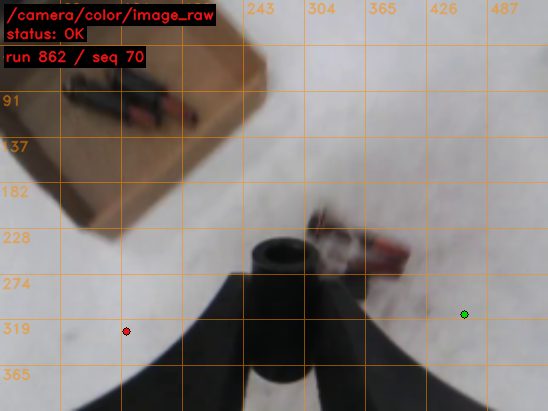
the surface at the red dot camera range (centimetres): 30.1
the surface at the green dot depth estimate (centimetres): 30.8
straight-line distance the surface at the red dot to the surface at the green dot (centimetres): 24.2
